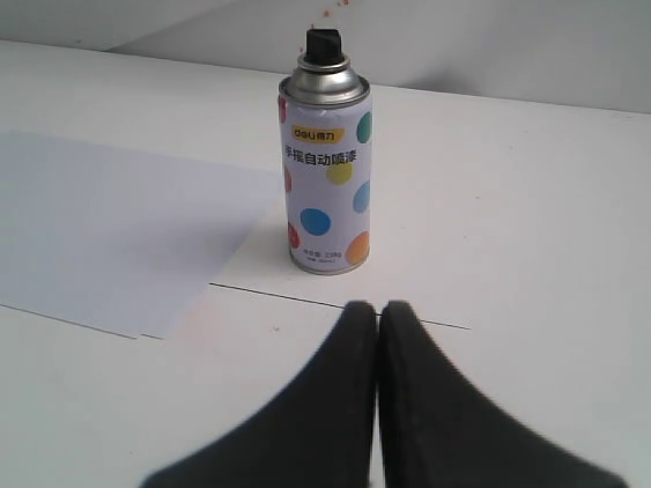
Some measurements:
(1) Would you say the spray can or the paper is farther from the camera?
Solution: The paper
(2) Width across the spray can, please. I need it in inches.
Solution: Roughly 2.3 inches
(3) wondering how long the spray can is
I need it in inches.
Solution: Roughly 6.6 inches
